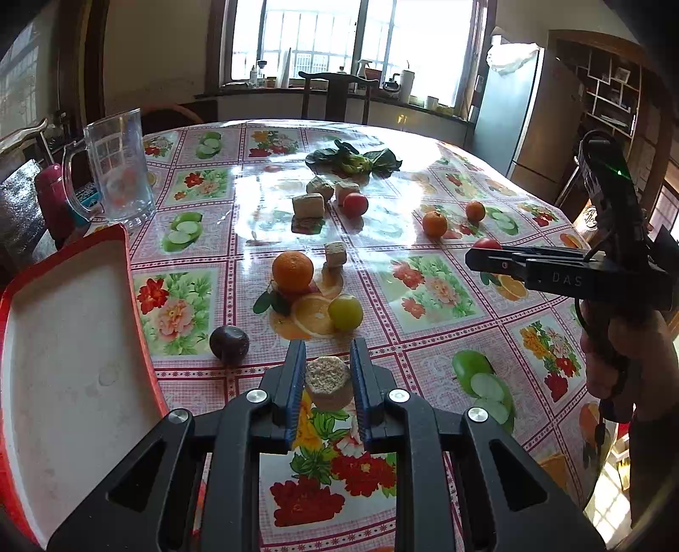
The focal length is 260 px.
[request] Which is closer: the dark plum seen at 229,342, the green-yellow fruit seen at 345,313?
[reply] the dark plum
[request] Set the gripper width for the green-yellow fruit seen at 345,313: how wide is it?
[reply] 27 millimetres
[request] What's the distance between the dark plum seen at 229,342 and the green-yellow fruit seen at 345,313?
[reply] 85 millimetres
